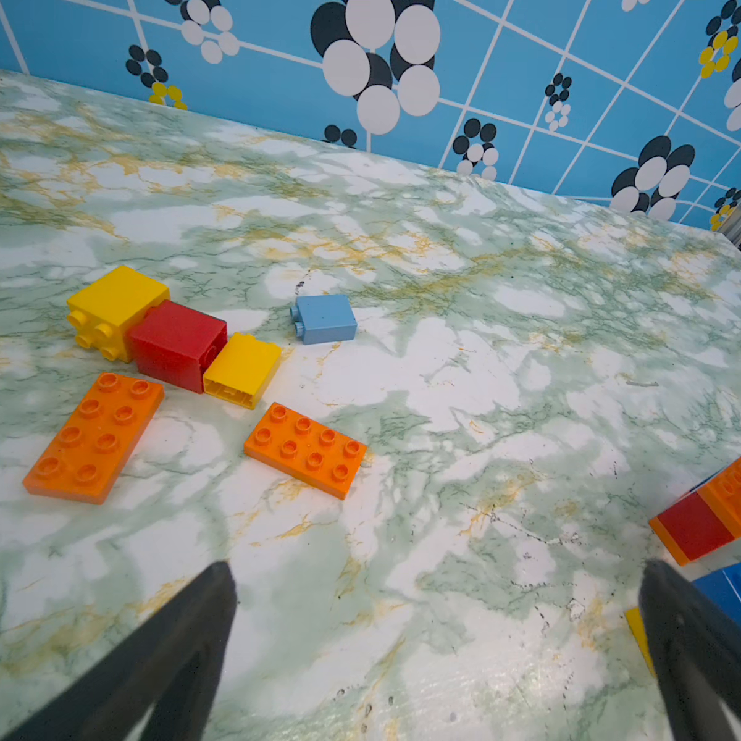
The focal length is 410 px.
Q1. Give the depth of the red plastic cube @ <176, 341> relative to the camera. Measure in mm. No need to be exact.
A1. approx. 239 mm

Q2. Give the depth of the yellow brick @ <238, 376> relative to the camera. Measure in mm. No need to be exact.
A2. approx. 255 mm

Q3. Give the depth of the orange brick @ <82, 461> relative to the camera. Measure in mm. No need to be exact.
A3. approx. 203 mm

Q4. Tell me if the orange brick @ <82, 461> is further right than the fingers. True or false?
A4. false

Q5. Where is the red plastic cube @ <176, 341> left-right relative to the gripper fingers, and how far, in mm? No need to be exact.
A5. left by 145 mm

Q6. Relative to my fingertips, how far to the side is the yellow brick @ <238, 376>, in mm? No need to be exact.
A6. left by 117 mm

